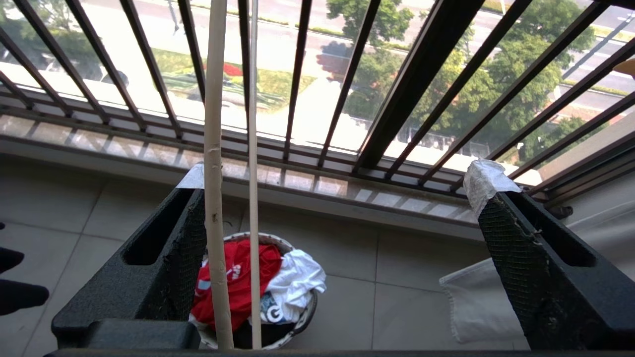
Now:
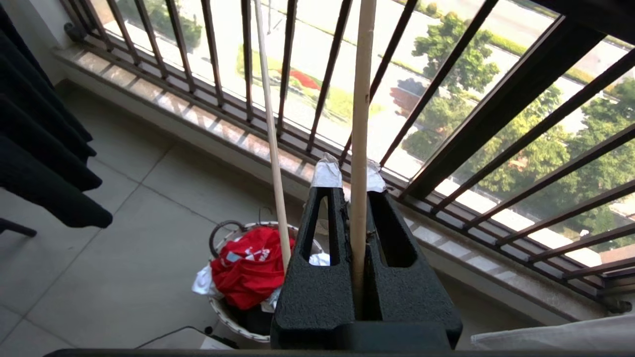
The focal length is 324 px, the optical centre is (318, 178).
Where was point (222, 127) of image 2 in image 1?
[153, 151]
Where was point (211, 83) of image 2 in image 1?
[124, 107]
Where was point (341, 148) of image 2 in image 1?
[282, 138]
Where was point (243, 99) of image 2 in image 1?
[165, 115]
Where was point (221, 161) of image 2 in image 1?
[163, 185]
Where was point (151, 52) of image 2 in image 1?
[40, 89]
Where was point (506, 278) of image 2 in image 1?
[466, 217]
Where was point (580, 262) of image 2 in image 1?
[526, 183]
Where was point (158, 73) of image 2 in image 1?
[59, 111]
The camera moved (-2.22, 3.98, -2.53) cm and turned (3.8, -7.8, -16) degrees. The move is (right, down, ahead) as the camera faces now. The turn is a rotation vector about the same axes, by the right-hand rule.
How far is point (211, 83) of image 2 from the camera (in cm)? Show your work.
Match in image 1: (124, 107)
Lens distortion: small
Corrected for the turn = (124, 107) rotated by (-3.8, 7.8, 16) degrees = (203, 92)
Parallax in y = 92 - 83 = 9 px, too small to triangulate
Depth ≈ 120.6 cm
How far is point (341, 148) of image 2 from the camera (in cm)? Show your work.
Match in image 1: (282, 138)
Lens distortion: small
Corrected for the turn = (282, 138) rotated by (-3.8, 7.8, 16) degrees = (335, 157)
Parallax in y = 157 - 148 = 9 px, too small to triangulate
Depth ≈ 117.2 cm
